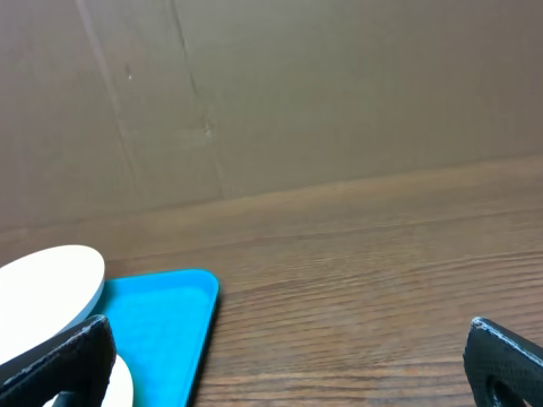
Q1. How much depth separates pixel <439, 377> from the cardboard wall at pixel <325, 91>?
1) 29.8 cm 2) 42.6 cm 3) 87.0 cm 4) 60.9 cm
A1. 1

Q2. For this image, determine the depth of the white plate at pixel <19, 300>.
1) 45.8 cm 2) 29.4 cm
A2. 1

Q3. Report the depth value at pixel <39, 326>.
1) 81.2 cm 2) 21.5 cm 3) 41.7 cm 4) 158.0 cm
A3. 3

Q4. The cardboard wall at pixel <325, 91> and the white plate at pixel <19, 300>: distance?
1) 50.1 cm 2) 243.8 cm 3) 84.9 cm 4) 143.9 cm
A4. 1

Q5. What's the straight distance from pixel <439, 377> over to pixel <39, 326>?
1) 25.5 cm 2) 41.3 cm
A5. 2

Q6. Which lies at a shorter distance from the camera: pixel <188, 200> or pixel <309, 338>?
1) pixel <309, 338> 2) pixel <188, 200>
A6. 1

Q7. Can you tell me whether pixel <465, 122> or pixel <87, 197> is closer to the camera?
1) pixel <87, 197> 2) pixel <465, 122>
A7. 2

Q8. what depth is pixel <258, 154> at
1) 10.8 cm 2) 19.4 cm 3) 62.3 cm 4) 34.7 cm
A8. 3

